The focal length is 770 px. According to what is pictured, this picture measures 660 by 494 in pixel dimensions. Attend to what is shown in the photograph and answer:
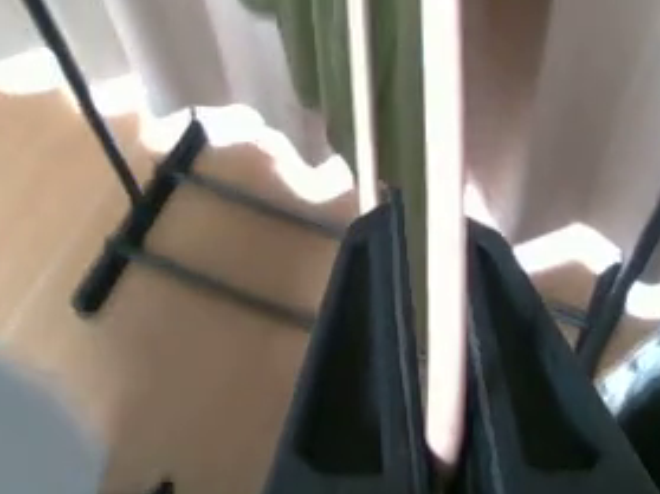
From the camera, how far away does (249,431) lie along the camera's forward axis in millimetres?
1107

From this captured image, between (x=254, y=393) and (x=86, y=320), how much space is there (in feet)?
0.99

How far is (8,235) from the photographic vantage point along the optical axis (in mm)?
1306

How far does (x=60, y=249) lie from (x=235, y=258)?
300 mm

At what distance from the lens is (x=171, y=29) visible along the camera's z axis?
3.737 feet

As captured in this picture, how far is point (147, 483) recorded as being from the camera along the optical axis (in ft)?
3.58

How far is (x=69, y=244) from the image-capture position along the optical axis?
128.1 centimetres

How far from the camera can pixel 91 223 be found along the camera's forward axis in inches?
50.83

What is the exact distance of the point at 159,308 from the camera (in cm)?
120.8

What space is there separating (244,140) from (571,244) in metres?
0.55

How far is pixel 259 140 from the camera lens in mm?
1294

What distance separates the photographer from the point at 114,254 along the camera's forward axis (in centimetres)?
123.6

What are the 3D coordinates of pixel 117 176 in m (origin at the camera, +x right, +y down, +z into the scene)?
(-0.346, -0.115, 1.273)

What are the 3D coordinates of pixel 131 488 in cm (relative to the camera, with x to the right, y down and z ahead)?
(-28.0, 34.3, 109.0)

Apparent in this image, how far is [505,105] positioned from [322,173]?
15.88 inches

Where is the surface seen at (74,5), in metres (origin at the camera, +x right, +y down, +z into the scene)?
(-0.376, -0.356, 1.159)
